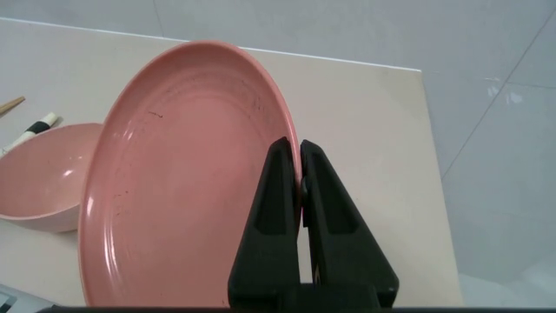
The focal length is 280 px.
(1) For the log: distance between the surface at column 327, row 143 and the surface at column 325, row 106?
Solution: 3.8 inches
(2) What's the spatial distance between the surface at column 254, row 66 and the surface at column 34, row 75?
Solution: 27.4 inches
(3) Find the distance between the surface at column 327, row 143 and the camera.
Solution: 16.9 inches
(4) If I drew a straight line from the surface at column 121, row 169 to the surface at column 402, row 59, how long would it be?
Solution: 22.6 inches
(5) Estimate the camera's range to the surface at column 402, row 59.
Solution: 22.7 inches
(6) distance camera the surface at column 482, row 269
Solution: 39.5 inches
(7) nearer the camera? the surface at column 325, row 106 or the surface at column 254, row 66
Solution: the surface at column 254, row 66
